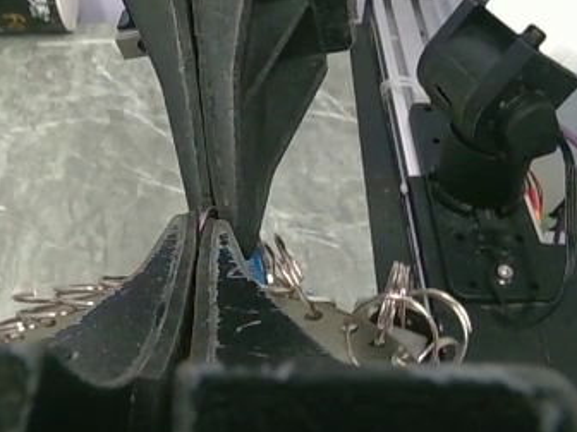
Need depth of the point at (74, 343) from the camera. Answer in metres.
About 0.080 m.
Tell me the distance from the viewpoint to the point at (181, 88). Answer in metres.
About 0.157 m.
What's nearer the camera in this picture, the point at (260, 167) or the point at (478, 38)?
The point at (260, 167).
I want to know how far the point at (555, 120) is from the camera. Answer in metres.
About 0.418 m.
